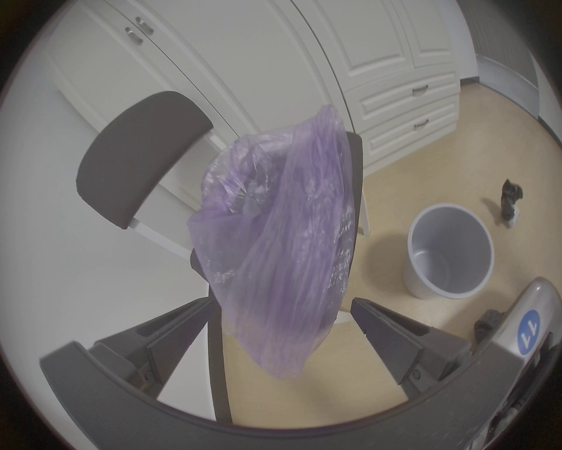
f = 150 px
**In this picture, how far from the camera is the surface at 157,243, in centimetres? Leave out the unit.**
31.3

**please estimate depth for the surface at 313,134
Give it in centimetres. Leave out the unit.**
26.1

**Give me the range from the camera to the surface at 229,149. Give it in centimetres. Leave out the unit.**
25.7

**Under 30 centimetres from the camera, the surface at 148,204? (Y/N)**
N

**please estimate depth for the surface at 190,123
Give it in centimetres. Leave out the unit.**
33.4

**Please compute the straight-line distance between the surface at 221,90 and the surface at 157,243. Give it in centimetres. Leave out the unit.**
48.2

